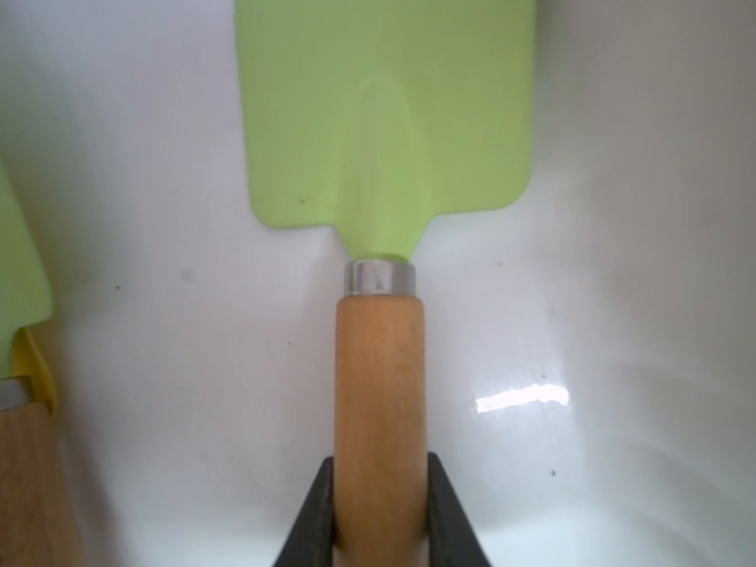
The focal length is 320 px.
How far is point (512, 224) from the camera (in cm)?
8.3
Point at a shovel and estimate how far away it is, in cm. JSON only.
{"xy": [389, 124], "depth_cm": 7.8}
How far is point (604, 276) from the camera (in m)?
0.08
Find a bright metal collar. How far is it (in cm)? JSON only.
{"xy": [379, 277], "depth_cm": 7.7}
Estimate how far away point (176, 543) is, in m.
0.10
